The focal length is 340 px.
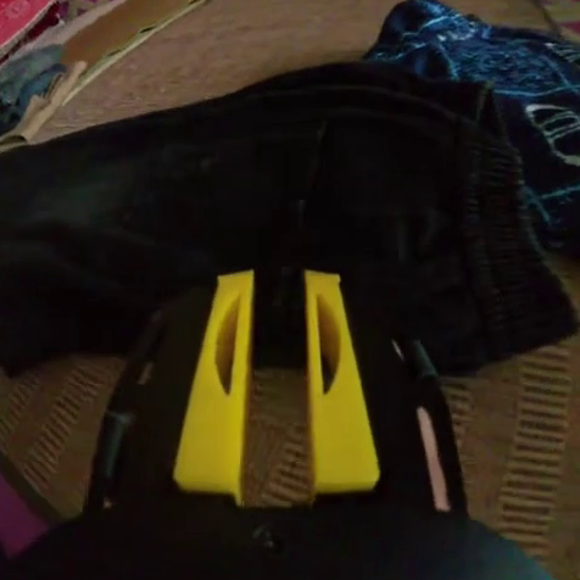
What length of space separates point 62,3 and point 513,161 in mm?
3819

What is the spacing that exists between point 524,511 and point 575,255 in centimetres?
22.3

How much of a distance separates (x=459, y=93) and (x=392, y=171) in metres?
0.114

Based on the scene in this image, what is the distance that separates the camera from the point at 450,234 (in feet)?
0.835

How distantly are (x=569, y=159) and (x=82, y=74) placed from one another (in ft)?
3.906

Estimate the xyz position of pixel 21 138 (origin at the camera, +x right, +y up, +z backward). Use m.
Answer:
(-0.646, 0.359, -0.629)

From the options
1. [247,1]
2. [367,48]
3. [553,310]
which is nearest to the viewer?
[553,310]

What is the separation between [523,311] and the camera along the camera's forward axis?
0.698 feet

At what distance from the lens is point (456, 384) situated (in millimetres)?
243

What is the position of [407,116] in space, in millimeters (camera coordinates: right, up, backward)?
(114, 165, -296)

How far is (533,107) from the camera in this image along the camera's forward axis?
29.4 cm

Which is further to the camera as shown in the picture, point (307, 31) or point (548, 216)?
point (307, 31)

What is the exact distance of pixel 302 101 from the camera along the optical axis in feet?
1.144

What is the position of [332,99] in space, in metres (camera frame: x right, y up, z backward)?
(0.046, 0.203, -0.335)

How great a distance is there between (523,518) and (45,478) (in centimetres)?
41.5

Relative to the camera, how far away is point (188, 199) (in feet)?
1.194

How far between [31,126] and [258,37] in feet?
1.944

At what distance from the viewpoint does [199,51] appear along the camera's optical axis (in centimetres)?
69.4

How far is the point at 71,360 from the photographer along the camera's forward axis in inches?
13.27

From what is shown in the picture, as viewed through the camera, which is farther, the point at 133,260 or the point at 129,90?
the point at 129,90

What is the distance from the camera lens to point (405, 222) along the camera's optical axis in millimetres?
271

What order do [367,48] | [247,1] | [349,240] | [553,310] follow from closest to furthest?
[553,310] < [349,240] < [367,48] < [247,1]
